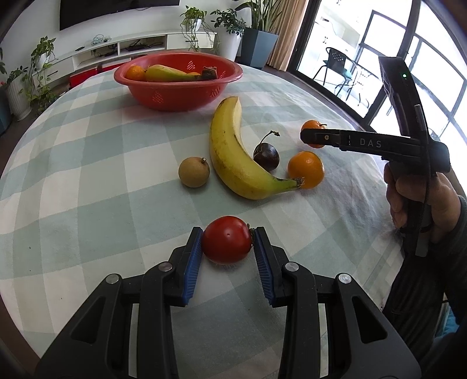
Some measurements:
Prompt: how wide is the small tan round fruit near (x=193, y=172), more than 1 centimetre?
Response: yes

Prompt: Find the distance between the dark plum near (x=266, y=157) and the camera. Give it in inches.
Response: 7.1 inches

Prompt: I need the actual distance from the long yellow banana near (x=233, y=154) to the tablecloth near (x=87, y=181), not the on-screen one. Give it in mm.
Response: 152 millimetres

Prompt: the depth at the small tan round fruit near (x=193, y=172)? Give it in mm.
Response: 152 millimetres

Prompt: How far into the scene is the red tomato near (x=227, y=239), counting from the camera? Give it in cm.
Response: 10.9 centimetres

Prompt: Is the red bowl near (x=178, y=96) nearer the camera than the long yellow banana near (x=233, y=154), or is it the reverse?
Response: the long yellow banana

